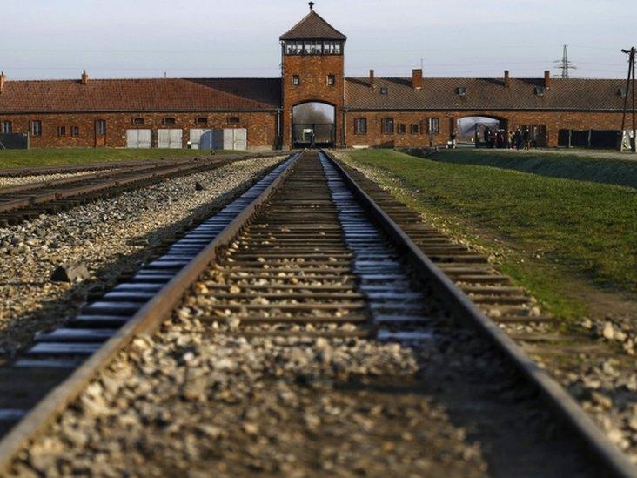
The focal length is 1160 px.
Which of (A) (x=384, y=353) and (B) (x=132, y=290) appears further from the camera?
(B) (x=132, y=290)

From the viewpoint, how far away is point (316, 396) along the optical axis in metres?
5.49

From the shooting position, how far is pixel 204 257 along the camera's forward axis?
9.92 meters

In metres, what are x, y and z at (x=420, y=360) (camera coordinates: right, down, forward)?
(0.55, 0.66, 6.27)

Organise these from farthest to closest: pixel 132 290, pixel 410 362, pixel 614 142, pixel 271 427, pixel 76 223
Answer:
pixel 614 142 → pixel 76 223 → pixel 132 290 → pixel 410 362 → pixel 271 427

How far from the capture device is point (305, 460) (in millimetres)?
4480

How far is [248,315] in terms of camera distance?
25.5 feet

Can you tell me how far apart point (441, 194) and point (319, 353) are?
60.0ft

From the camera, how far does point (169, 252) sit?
1151 cm

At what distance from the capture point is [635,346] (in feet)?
23.5

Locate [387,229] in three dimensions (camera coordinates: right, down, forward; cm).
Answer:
(82, -11, 1364)

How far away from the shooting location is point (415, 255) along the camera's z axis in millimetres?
10293

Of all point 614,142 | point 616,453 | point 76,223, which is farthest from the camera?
point 614,142

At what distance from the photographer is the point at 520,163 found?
49.6 metres

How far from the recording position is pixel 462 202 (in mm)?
21809

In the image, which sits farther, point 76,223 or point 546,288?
point 76,223

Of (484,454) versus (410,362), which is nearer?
(484,454)

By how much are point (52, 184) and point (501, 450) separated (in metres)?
22.8

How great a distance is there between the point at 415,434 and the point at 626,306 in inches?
188

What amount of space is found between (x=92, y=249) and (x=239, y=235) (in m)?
1.65

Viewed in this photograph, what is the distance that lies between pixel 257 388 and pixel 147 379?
1.87ft

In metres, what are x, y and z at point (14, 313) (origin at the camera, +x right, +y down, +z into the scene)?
(-2.19, 0.53, 8.32)

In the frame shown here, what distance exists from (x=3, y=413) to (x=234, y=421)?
1.02 m
